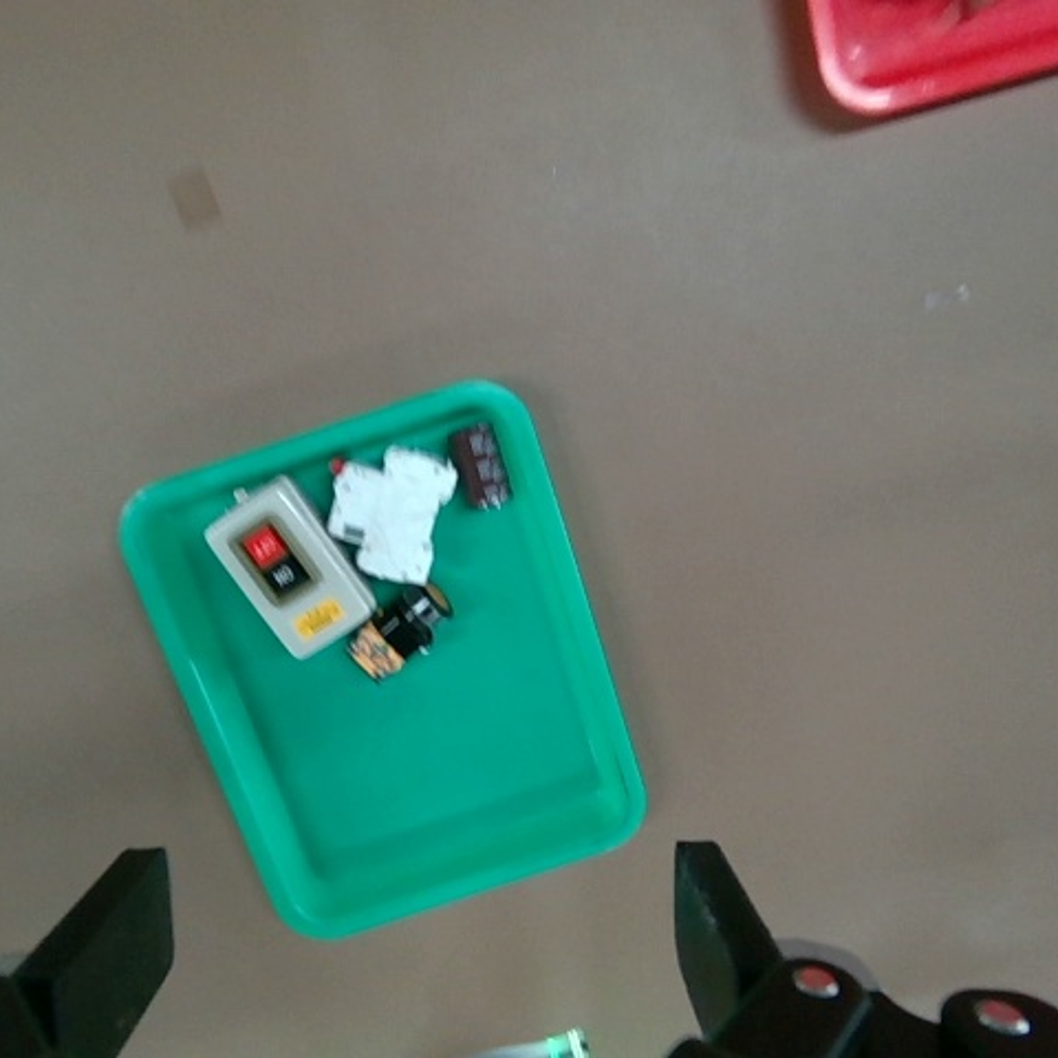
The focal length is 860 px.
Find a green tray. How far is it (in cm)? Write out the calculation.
Location: (461, 776)
Edge pixels: (310, 432), (460, 895)
Span in pixels = sqrt((460 - 310)^2 + (895 - 432)^2) = 487 px
Real span: about 33.0 cm
Distance from the camera = focal length * real span / span in pixels = 860 * 33.0 / 487 = 58.3 cm
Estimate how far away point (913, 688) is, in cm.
61.0
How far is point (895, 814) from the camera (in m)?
0.630
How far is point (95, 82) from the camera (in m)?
0.490
